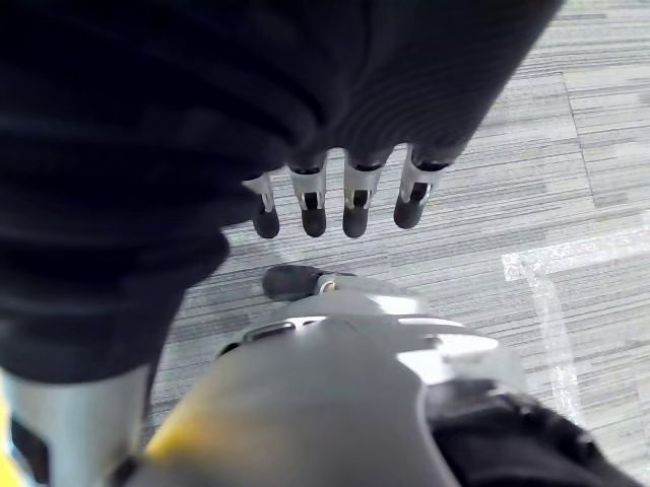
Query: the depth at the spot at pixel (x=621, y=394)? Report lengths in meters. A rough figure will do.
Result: Around 0.60 m.
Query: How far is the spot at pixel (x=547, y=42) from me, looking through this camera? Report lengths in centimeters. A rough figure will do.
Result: Around 66 cm.
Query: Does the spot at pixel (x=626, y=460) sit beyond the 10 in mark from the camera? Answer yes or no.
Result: Yes.
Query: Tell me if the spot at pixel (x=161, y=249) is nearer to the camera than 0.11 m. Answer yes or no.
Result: Yes.
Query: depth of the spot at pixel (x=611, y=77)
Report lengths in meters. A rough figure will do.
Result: Around 0.67 m.
